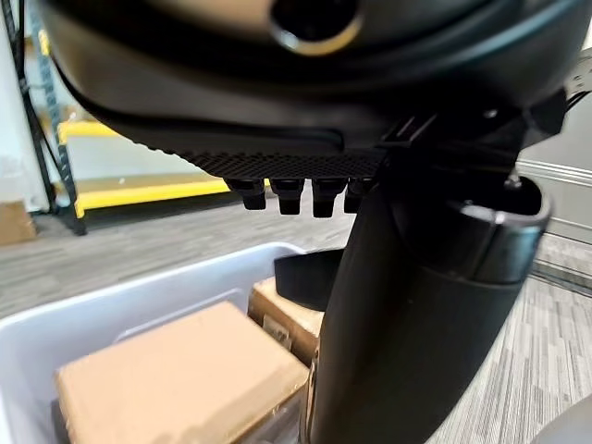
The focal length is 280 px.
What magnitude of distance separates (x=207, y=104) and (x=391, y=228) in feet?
0.149

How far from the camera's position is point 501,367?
95.7cm

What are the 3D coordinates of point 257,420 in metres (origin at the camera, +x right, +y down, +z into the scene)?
(-0.063, 0.236, 0.354)

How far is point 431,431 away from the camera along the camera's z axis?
79 millimetres

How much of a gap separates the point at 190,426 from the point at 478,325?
1.241 feet

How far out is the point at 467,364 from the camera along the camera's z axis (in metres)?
0.068

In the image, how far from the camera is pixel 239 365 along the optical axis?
42.2 centimetres

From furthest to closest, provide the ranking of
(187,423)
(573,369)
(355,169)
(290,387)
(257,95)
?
(573,369), (290,387), (187,423), (355,169), (257,95)

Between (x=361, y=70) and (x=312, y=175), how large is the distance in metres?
0.039

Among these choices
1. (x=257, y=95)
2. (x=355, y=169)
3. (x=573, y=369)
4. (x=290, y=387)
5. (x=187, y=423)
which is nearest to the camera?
(x=257, y=95)

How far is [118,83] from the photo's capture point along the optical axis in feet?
0.163

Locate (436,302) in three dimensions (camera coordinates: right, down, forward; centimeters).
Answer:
(2.8, 1.5, 6.1)

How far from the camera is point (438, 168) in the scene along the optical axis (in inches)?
2.38

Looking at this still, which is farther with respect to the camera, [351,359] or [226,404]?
[226,404]

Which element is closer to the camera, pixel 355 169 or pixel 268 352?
pixel 355 169

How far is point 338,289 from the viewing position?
0.272 ft

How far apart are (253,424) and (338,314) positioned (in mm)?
351

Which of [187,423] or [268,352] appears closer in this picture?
[187,423]

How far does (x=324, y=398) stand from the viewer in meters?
0.086

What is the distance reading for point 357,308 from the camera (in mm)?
73

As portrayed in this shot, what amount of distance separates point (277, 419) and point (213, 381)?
0.333 ft

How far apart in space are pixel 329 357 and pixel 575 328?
5.470 feet

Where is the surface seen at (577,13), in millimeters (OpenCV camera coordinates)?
(40, -32, 39)
